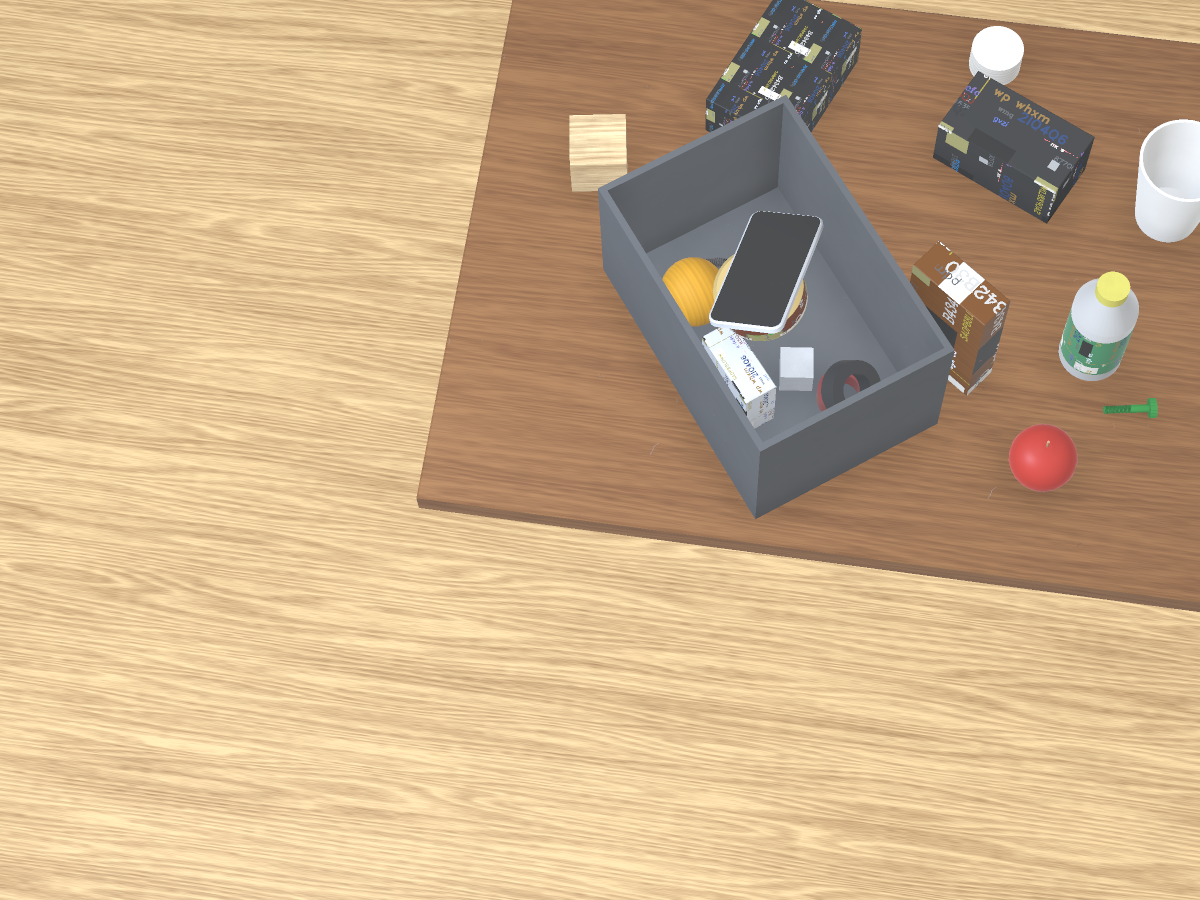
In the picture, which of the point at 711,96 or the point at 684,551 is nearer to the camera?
the point at 711,96

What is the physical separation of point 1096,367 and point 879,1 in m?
1.410

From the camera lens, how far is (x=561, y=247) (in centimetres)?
252.8

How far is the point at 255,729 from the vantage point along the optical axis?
3332 millimetres

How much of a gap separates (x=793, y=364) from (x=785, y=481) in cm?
13.2

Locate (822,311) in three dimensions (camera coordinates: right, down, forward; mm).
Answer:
(216, -135, 2489)

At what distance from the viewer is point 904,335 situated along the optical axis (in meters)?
2.383

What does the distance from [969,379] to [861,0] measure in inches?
55.98

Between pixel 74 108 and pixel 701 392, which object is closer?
pixel 701 392

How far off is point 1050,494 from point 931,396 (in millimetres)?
157

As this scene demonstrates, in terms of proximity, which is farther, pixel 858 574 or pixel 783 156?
pixel 858 574

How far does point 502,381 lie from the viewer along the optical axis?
2.475 meters

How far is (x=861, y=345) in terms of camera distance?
8.118 ft

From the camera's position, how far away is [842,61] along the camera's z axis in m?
2.534

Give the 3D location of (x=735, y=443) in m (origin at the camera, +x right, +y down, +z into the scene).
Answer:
(0.123, -0.006, 2.334)

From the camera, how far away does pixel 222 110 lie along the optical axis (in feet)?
12.073

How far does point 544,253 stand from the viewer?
2.526 m

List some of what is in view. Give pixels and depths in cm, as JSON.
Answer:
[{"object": "cap", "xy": [997, 54], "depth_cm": 255.9}]
